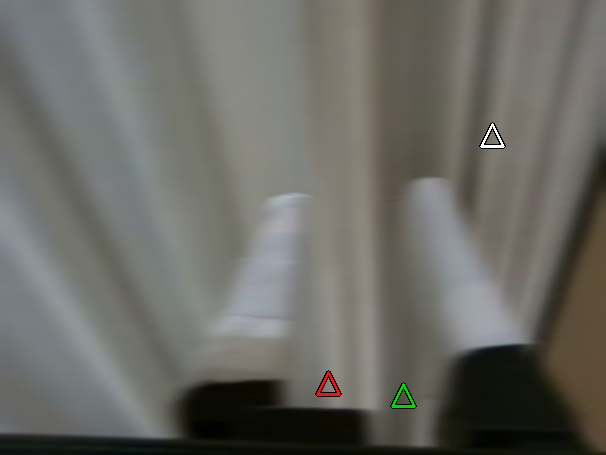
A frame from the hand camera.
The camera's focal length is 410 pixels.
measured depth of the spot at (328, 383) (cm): 71.5
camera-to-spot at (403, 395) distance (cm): 73.3
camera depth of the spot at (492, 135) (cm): 46.6
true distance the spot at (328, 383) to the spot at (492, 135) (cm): 49.0
